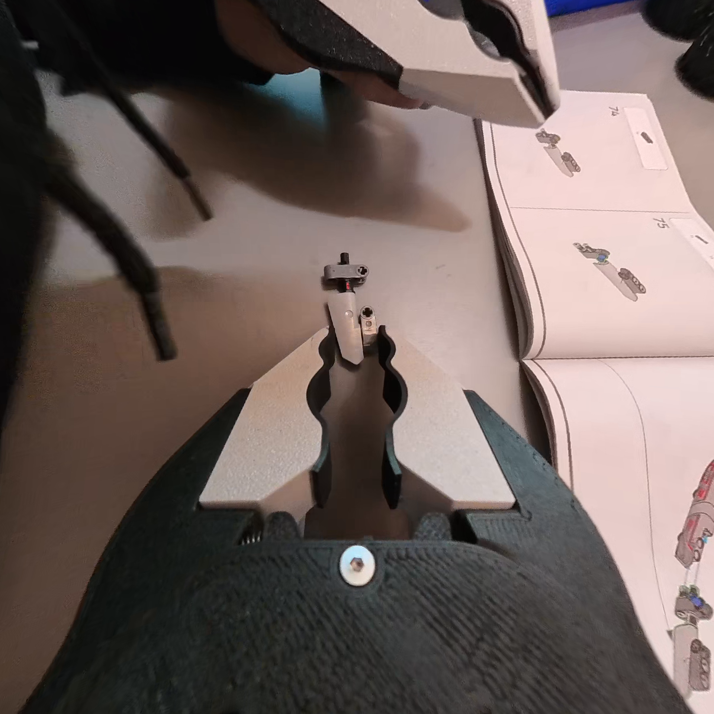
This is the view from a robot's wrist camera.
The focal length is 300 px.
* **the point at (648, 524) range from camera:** 132 millimetres
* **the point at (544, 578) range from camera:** 51 millimetres
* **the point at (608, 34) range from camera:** 233 millimetres
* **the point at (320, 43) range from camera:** 114 millimetres
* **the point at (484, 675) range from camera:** 39 millimetres
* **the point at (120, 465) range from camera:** 134 millimetres
